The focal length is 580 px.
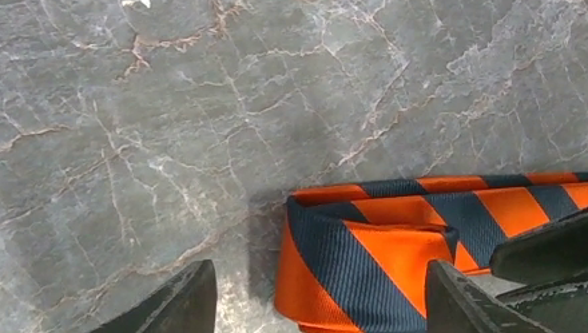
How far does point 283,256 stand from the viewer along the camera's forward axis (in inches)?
7.73

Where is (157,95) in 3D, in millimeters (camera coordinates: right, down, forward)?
(-45, -23, 194)

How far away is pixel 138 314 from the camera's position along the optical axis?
107 mm

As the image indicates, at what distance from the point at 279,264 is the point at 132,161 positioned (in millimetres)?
59

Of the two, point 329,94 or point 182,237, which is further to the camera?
point 329,94

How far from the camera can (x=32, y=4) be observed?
18.0 cm

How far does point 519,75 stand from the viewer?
264mm

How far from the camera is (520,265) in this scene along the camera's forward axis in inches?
8.30

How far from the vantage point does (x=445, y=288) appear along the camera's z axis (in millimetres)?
119

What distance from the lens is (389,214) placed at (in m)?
0.22

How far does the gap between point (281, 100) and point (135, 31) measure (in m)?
0.05

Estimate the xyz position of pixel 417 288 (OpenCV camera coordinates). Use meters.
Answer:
(0.042, 0.041, 0.191)

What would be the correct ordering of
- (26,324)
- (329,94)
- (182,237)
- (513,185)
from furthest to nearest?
(513,185)
(329,94)
(182,237)
(26,324)

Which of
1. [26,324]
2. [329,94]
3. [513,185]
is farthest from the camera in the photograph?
[513,185]

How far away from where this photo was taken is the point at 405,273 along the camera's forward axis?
0.620ft

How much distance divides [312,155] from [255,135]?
23mm

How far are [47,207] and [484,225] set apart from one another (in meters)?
0.17

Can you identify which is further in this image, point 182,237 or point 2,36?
point 182,237

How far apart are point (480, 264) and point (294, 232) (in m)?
0.09

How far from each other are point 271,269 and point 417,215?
0.06 m

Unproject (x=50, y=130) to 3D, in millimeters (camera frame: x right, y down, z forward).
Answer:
(-74, -11, 180)

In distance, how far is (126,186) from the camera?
189mm

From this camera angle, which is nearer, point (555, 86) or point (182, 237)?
point (182, 237)
